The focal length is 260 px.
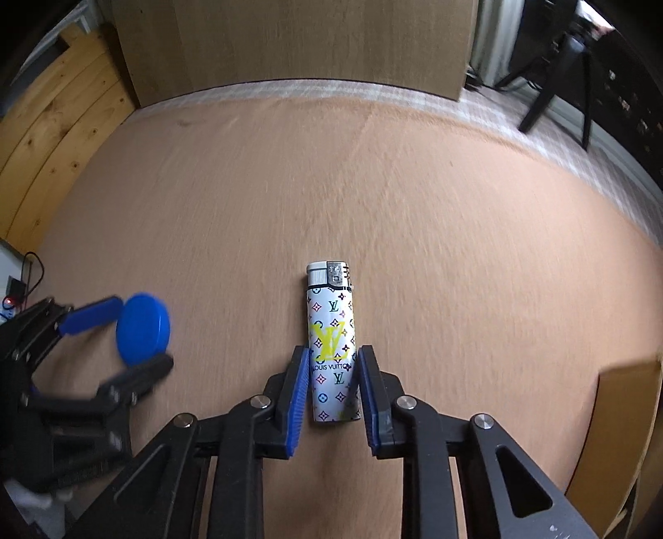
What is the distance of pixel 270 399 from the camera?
8.0 centimetres

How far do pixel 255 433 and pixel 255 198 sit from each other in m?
0.15

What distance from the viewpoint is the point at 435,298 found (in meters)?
0.13

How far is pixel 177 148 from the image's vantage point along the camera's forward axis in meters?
0.21

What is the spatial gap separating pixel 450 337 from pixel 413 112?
7.97 inches

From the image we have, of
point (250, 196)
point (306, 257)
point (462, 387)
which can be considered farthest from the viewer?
point (250, 196)

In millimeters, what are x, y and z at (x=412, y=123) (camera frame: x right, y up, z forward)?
(70, 145, 186)

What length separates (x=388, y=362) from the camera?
4.94 inches

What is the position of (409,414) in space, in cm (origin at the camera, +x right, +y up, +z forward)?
(2.4, -4.1, 7.2)

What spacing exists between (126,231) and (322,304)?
0.677 ft

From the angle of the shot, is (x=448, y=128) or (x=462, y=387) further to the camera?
(x=448, y=128)

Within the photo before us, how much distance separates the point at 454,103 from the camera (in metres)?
0.20

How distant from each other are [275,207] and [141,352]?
133mm

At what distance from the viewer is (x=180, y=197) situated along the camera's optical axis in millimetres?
181

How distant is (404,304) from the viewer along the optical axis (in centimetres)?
13.5

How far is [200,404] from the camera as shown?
0.410ft

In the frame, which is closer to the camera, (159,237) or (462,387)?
(462,387)

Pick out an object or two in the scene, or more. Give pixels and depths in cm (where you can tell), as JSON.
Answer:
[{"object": "lighter", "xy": [332, 343], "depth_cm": 11.9}, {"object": "tan-covered counter", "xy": [373, 186], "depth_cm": 16.3}, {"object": "cardboard box", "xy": [621, 422]}]
